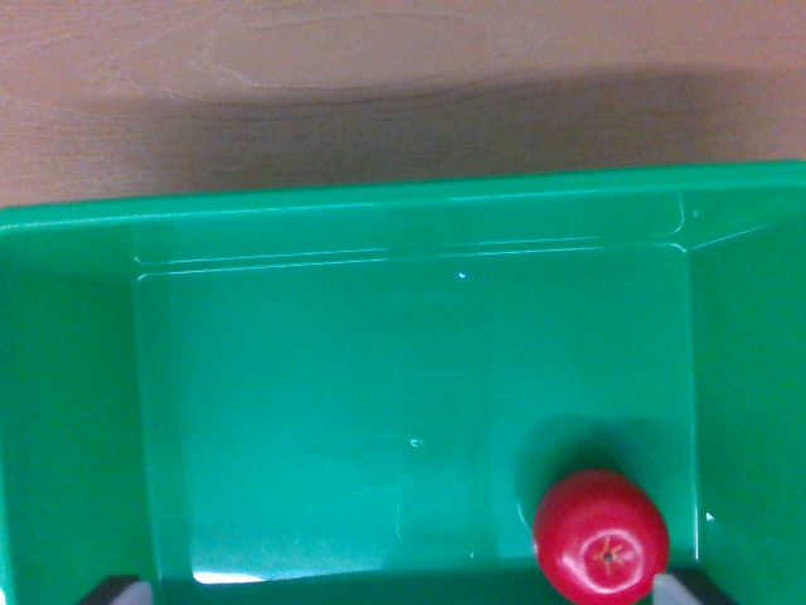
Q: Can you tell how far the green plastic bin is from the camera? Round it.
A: around 0.48 m
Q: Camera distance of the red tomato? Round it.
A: around 0.42 m
